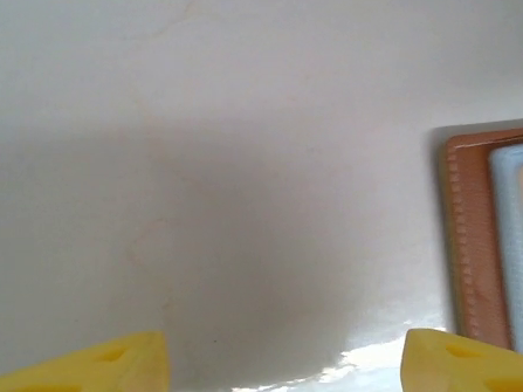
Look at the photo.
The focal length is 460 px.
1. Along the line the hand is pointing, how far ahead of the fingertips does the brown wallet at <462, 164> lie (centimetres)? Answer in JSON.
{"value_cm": 5.1}
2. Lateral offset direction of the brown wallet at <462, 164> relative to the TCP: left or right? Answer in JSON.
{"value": "right"}
